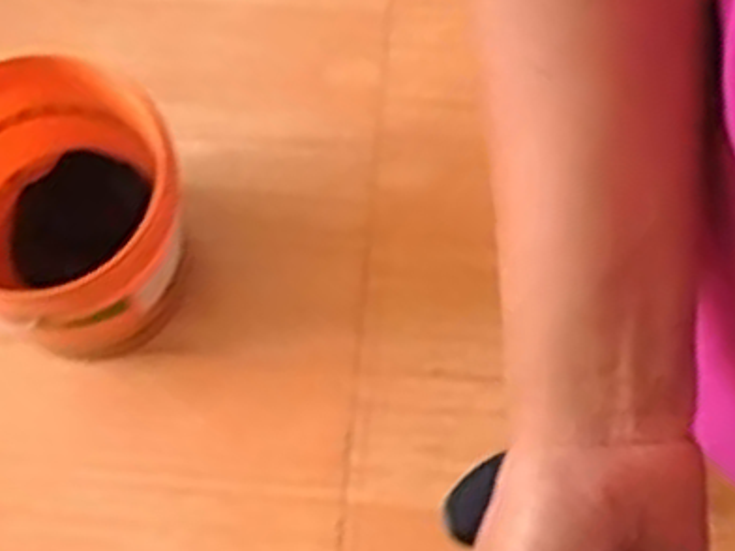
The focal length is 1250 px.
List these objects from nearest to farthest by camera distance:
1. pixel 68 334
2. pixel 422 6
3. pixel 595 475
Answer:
pixel 595 475
pixel 68 334
pixel 422 6

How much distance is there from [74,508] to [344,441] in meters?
0.305

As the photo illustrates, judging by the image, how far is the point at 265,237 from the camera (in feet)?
4.694

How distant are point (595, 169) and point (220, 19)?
117.5cm

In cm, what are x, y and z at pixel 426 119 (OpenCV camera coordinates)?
(6.7, -18.0, 148.7)

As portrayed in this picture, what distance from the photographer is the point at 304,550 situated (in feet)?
4.292

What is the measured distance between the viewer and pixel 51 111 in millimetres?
1294

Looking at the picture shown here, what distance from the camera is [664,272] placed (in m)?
0.411

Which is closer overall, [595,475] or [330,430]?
[595,475]

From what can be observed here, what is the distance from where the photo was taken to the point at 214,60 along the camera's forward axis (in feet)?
4.962

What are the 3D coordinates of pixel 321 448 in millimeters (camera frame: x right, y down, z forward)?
(-50, 188, 1345)

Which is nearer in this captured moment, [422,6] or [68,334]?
[68,334]

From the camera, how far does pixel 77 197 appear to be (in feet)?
4.394

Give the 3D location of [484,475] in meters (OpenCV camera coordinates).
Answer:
(0.124, 0.212, 1.322)

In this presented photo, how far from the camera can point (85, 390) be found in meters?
1.385

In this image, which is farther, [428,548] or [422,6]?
[422,6]

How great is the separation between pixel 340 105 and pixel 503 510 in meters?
1.129

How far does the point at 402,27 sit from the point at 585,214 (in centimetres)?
114.2

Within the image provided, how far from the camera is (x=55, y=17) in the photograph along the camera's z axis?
4.963 feet

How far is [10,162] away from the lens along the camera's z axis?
1318 mm

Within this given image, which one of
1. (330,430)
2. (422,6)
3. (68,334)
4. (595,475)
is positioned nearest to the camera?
(595,475)

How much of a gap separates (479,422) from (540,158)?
97.3 cm

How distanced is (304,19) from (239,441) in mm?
521
